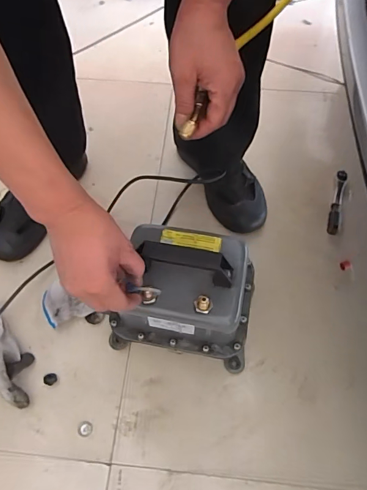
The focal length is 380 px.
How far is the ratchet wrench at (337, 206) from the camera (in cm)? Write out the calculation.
Opposite edges: (342, 170), (331, 235)
Actual span across the view ≈ 12.7 cm
Span in pixels = √((342 − 331)² + (235 − 170)²) = 66 px
Distance from the camera = focal length × actual span / span in pixels = 380 × 12.7 / 66 = 73.1 cm
